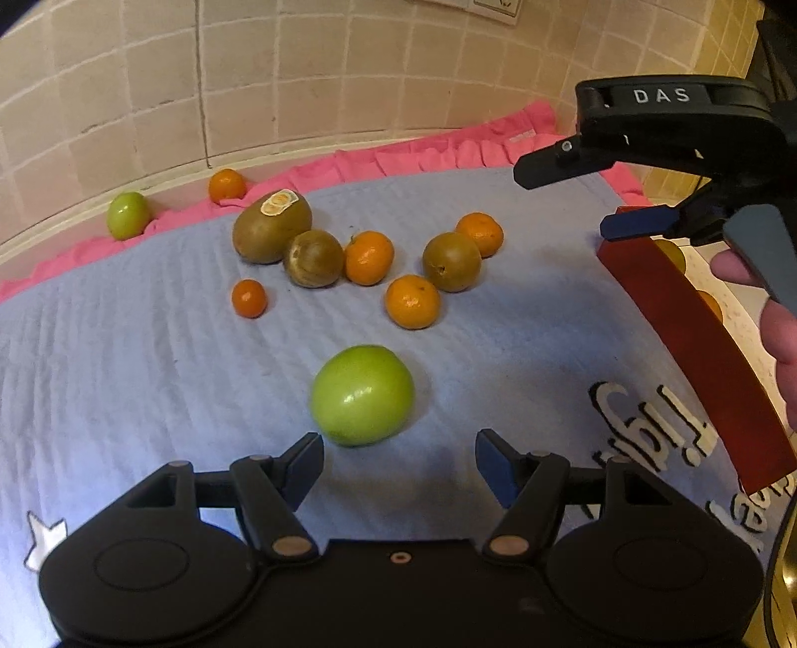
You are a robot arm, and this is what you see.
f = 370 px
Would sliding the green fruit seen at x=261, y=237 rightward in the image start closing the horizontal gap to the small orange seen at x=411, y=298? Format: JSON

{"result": "yes"}

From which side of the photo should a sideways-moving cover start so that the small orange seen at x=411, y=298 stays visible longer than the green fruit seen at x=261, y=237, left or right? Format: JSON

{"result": "left"}

